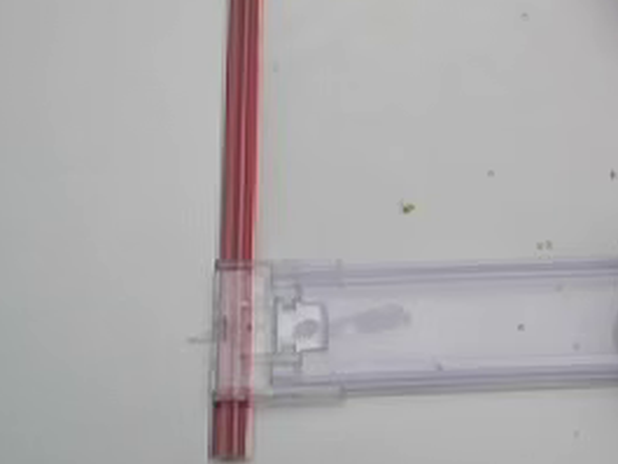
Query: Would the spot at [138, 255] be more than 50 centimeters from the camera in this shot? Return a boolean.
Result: false
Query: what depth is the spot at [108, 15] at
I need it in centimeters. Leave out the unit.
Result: 37.9
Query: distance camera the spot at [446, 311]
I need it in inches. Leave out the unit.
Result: 13.2
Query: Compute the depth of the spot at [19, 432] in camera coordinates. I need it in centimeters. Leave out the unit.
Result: 33.2
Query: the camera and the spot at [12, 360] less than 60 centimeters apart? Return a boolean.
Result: true
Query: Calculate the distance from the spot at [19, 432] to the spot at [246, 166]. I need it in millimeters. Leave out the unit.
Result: 98
